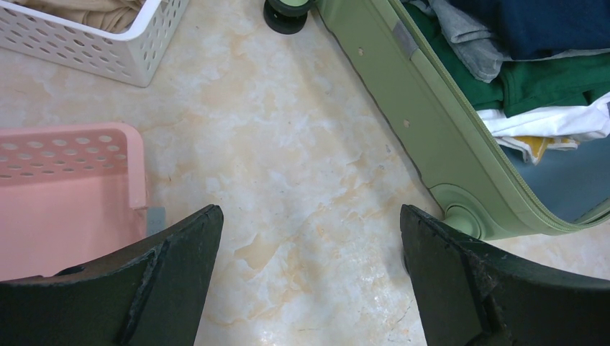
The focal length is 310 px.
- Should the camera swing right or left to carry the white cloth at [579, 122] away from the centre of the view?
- left
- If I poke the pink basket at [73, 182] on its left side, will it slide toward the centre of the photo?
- yes
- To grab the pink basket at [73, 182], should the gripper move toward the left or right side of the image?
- left
